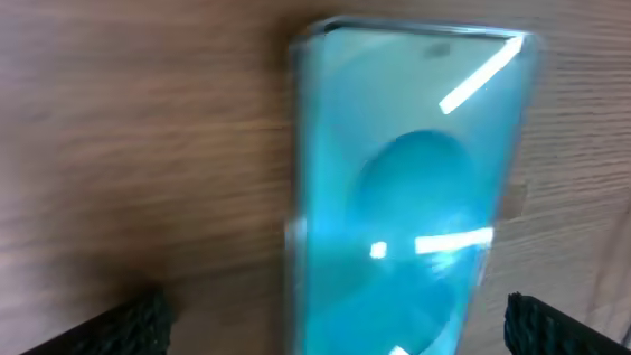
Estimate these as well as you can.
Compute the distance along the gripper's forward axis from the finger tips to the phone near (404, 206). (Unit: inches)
0.9

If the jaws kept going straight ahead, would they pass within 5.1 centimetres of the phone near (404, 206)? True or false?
true

